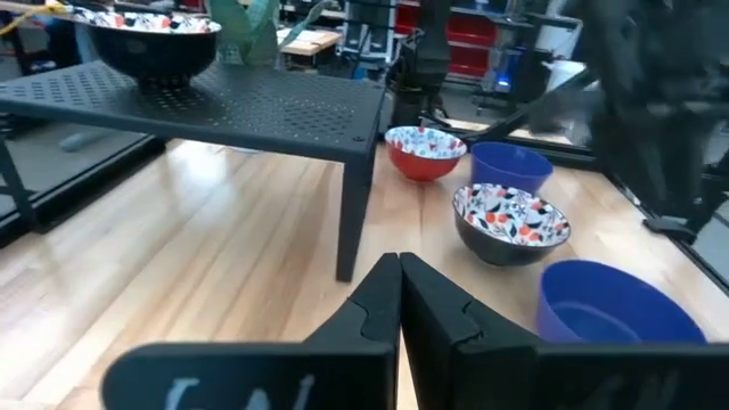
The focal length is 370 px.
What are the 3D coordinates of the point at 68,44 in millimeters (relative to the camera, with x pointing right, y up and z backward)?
(-2220, 1217, -2715)

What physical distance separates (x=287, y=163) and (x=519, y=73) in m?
3.630

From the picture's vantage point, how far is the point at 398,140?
22.20 inches

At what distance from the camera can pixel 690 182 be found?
266 mm

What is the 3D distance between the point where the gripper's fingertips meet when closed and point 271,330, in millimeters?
216

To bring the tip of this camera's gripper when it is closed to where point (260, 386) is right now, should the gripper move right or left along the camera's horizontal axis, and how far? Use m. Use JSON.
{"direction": "left", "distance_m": 0.020}

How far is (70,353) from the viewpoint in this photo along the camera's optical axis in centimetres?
25.6

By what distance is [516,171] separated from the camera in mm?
555

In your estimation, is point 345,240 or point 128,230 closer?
point 345,240

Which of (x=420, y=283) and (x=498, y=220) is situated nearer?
(x=420, y=283)

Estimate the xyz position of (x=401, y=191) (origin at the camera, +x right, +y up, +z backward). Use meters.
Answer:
(0.047, 0.023, -0.512)

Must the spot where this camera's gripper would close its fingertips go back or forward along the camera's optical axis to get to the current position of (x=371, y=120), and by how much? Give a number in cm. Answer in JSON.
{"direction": "forward", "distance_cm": 22.6}

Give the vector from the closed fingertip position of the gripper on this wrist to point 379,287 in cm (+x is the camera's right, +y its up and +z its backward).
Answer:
(-0.7, 0.2, 2.9)

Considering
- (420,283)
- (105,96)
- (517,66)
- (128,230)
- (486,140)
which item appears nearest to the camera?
(420,283)

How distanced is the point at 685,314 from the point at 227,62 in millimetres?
566

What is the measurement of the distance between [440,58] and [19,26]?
118.03 inches

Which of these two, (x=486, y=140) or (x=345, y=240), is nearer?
(x=345, y=240)

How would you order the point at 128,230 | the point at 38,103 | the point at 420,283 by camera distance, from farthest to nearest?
the point at 128,230 > the point at 38,103 > the point at 420,283

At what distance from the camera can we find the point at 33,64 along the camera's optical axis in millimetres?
2468

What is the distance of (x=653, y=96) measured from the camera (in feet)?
0.891

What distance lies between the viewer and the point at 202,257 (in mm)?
353

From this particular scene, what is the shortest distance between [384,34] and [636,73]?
11.802 ft

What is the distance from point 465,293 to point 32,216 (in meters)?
0.437

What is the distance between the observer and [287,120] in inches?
12.29

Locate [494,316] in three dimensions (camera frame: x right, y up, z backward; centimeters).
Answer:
(2.4, -2.0, -6.8)

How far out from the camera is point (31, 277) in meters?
0.309

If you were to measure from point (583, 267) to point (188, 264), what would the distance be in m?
0.368
